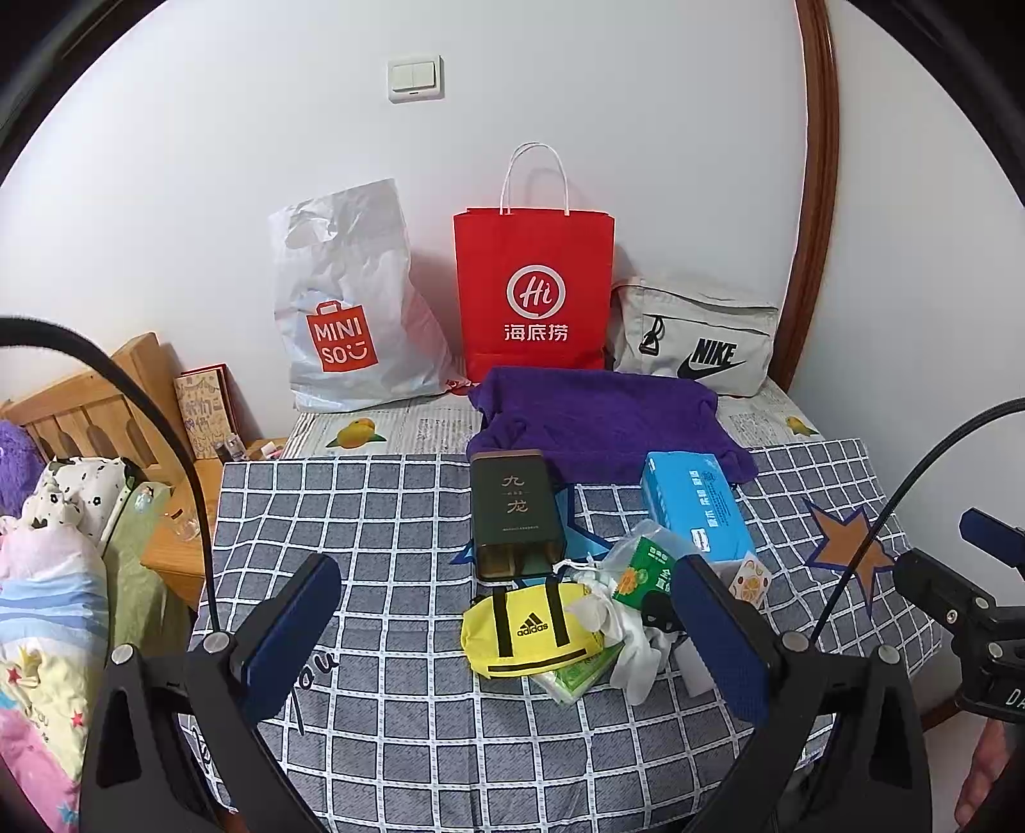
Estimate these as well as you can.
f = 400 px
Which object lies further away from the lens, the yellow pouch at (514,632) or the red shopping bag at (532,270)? The red shopping bag.
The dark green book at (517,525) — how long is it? 12.9cm.
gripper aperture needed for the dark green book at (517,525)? 7.8cm.
